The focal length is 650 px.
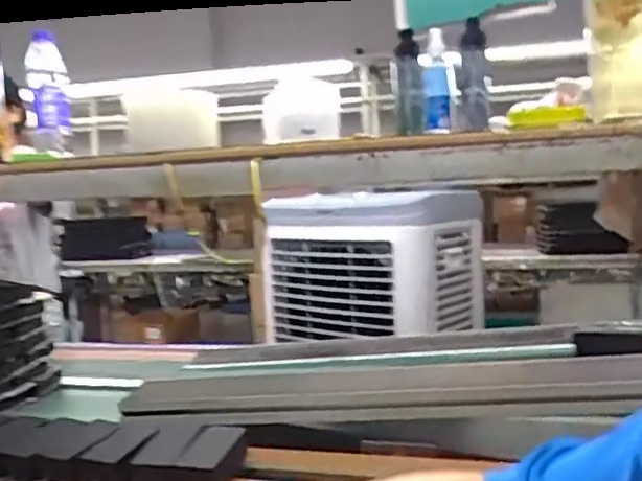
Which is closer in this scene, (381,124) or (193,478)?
(193,478)

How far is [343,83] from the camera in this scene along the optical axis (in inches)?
87.42

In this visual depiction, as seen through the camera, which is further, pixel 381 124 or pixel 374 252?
pixel 381 124

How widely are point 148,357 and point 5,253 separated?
622 mm

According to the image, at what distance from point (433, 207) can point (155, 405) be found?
0.861 m

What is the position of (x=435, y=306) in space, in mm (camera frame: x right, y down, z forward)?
(283, 164, 1596)

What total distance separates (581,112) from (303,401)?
51.5cm

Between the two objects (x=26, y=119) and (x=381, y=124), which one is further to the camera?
(x=381, y=124)

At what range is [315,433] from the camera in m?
0.940

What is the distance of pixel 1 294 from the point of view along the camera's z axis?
3.858 feet

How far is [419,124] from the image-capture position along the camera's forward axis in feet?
2.625

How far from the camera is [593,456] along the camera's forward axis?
0.369m

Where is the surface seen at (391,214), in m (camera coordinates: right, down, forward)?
(0.167, -0.061, 1.531)

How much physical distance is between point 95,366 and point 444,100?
3.397 feet

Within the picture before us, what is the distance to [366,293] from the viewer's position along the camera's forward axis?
1.648 metres

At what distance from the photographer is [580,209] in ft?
8.400

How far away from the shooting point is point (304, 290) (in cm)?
180.0

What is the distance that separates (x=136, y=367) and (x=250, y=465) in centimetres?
66.2

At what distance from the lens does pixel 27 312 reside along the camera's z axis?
1.208 m

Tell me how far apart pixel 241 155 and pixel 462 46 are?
0.292 m

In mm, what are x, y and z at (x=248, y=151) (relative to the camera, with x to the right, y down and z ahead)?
(-90, -110, 797)

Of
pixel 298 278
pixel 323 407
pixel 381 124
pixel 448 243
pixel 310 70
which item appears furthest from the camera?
pixel 381 124

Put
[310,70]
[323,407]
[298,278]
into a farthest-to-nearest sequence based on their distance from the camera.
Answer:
[310,70] → [298,278] → [323,407]
